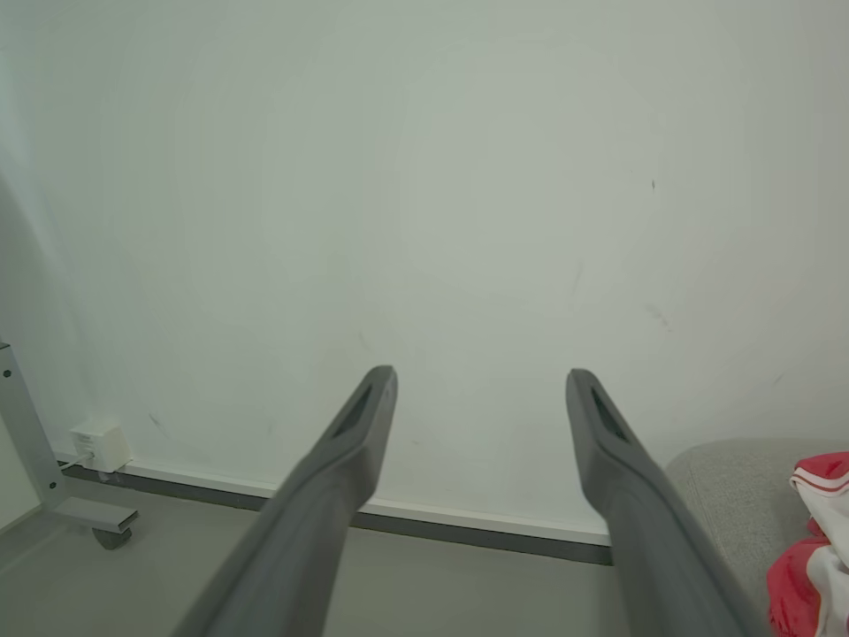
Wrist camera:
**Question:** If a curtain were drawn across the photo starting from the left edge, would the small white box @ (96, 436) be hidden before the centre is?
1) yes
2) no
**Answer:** 1

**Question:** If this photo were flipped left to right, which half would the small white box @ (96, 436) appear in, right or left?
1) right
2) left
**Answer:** 1

